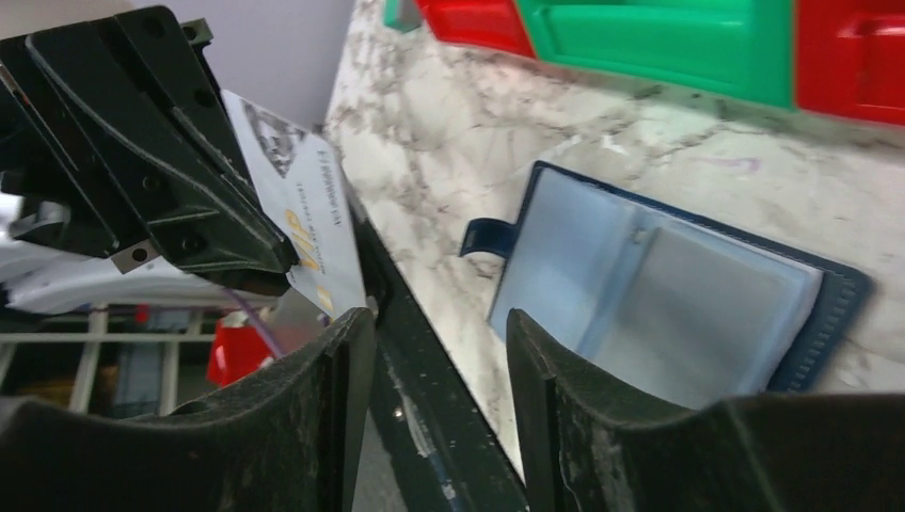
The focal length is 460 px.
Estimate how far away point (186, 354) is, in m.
2.580
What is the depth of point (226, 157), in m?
0.176
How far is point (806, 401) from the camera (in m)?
0.033
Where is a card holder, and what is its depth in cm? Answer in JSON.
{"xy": [699, 308], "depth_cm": 17.0}
